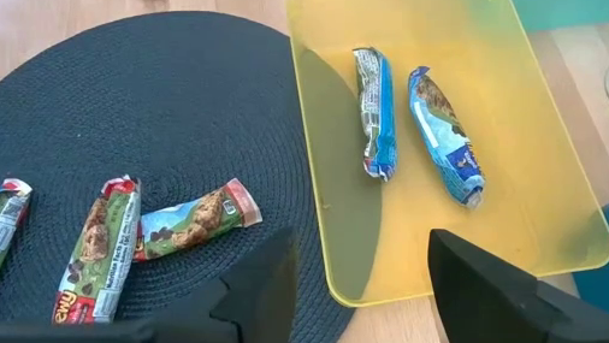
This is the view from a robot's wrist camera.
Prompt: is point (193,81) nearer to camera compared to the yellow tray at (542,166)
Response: No

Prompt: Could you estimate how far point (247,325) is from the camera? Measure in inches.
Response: Approximately 2.3 inches

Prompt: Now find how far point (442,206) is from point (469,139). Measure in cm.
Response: Approximately 7.1 centimetres

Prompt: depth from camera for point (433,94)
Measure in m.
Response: Approximately 0.330 metres

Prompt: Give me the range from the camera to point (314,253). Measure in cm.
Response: Approximately 30.3 centimetres

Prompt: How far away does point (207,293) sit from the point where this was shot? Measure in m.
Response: Approximately 0.068 metres

